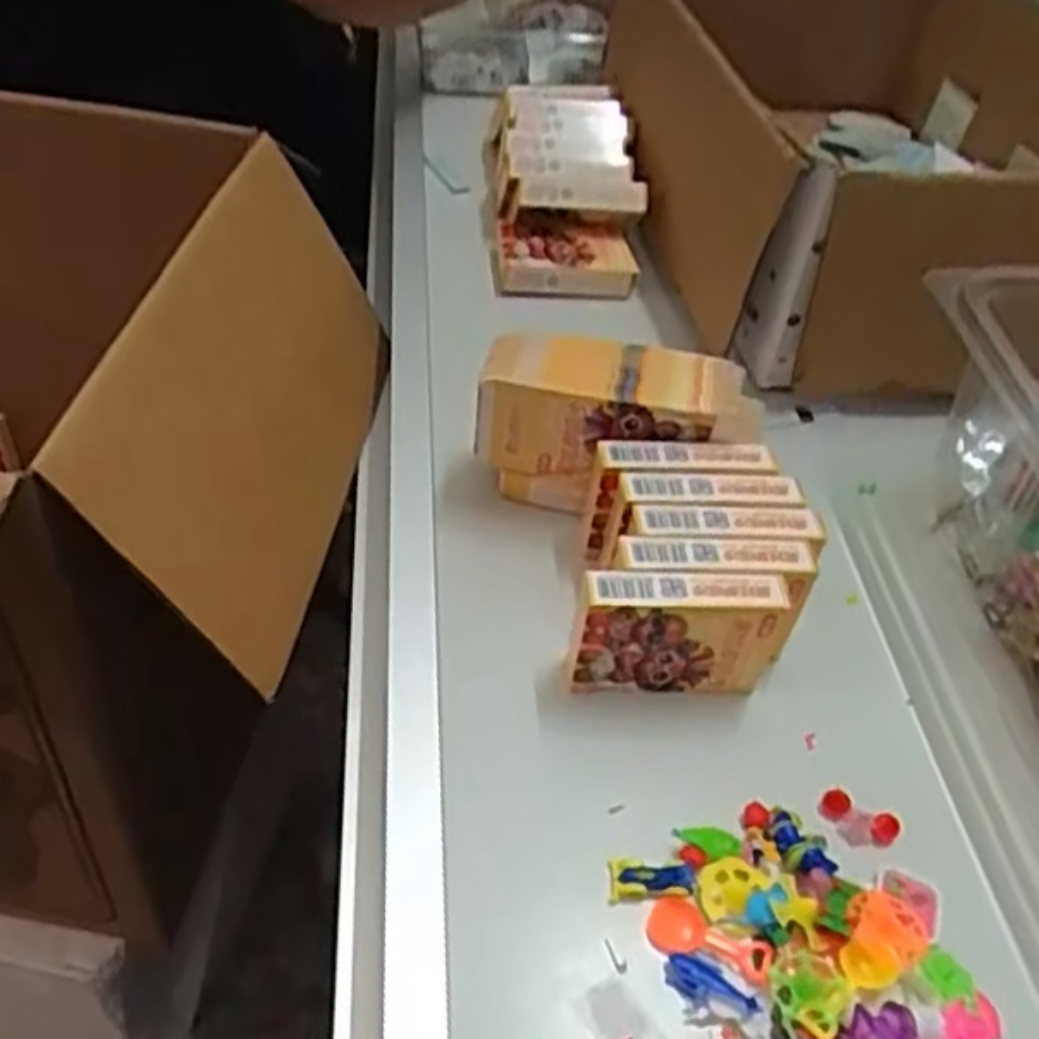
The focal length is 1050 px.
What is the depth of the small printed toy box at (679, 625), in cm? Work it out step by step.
Edges: (573, 628), (785, 633)
Actual span ≈ 9.7 cm
Apparent span = √((785 - 573)² + (633 - 628)²) = 212 px
Depth = focal length · actual span / apparent span = 1050 · 9.7 / 212 = 48.0 cm
